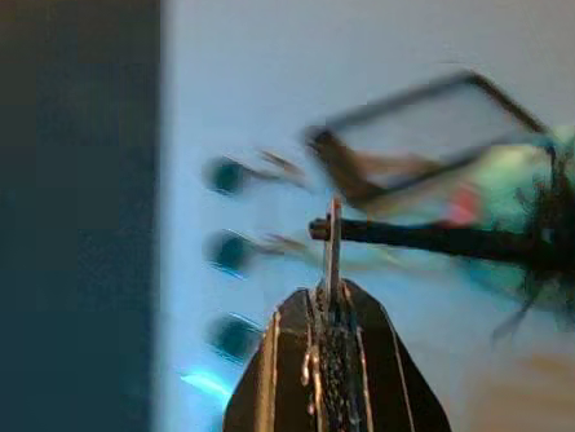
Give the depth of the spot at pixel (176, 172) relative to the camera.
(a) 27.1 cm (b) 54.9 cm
(a) 27.1 cm
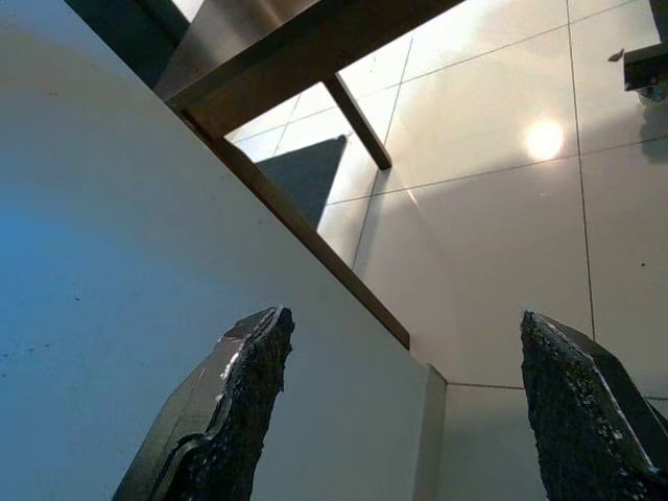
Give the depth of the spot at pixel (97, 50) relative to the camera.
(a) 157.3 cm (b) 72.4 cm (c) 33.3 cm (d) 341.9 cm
(c) 33.3 cm
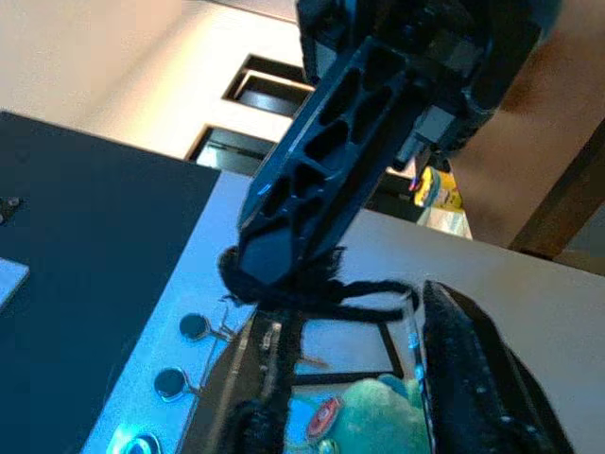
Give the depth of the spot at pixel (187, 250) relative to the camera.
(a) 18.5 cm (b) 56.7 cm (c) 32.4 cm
(c) 32.4 cm
